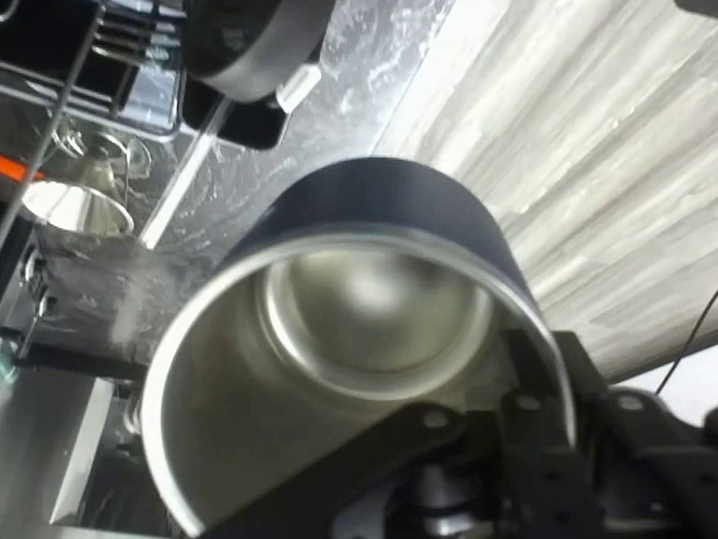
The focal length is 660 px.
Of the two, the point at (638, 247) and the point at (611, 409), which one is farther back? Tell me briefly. It's the point at (638, 247).
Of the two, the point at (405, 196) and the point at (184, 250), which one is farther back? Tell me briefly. It's the point at (184, 250).
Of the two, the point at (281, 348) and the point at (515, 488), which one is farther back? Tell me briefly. It's the point at (281, 348).
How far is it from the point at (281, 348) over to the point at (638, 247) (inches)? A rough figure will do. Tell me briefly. Around 88 inches.
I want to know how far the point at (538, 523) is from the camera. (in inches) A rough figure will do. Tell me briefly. The point at (538, 523) sits about 3 inches away.
